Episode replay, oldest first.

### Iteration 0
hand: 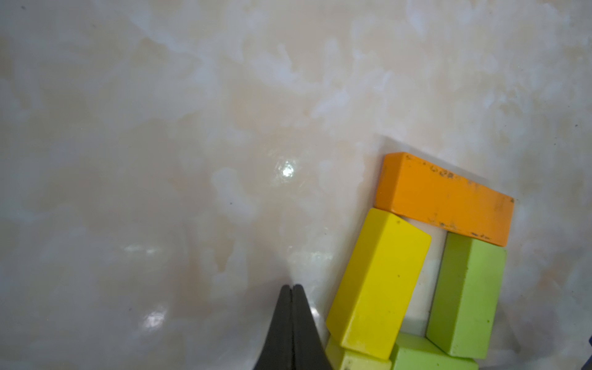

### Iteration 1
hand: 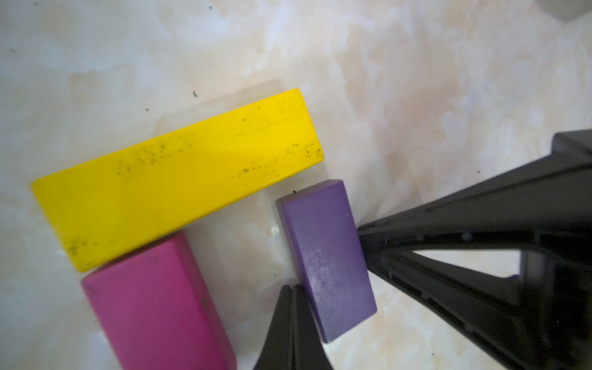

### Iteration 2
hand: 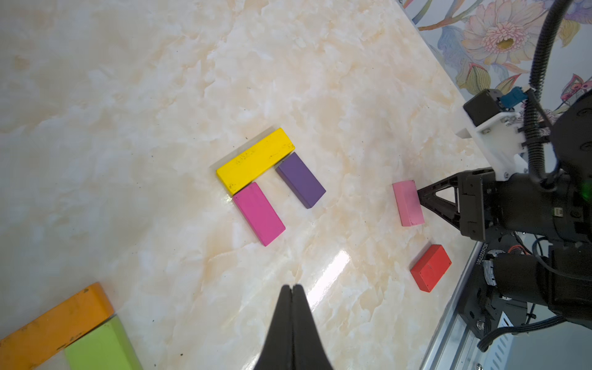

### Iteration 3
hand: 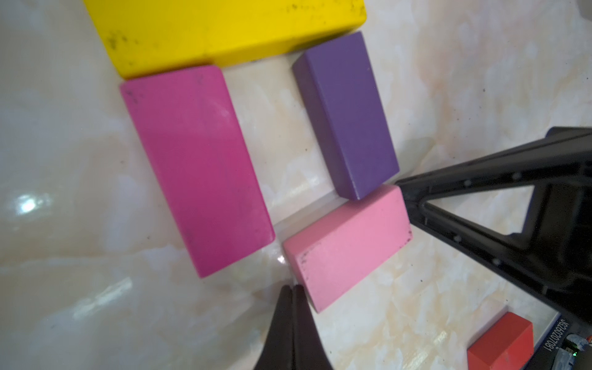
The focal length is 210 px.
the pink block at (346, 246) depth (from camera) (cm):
8.9
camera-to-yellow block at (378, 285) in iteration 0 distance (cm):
9.5
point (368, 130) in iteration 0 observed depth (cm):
10.9
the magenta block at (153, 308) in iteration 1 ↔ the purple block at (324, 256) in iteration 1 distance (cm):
6.1
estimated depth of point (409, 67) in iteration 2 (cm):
38.1
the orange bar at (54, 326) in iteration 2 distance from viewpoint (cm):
15.2
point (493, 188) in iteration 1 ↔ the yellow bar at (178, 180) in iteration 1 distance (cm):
11.0
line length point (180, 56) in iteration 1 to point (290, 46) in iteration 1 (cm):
4.7
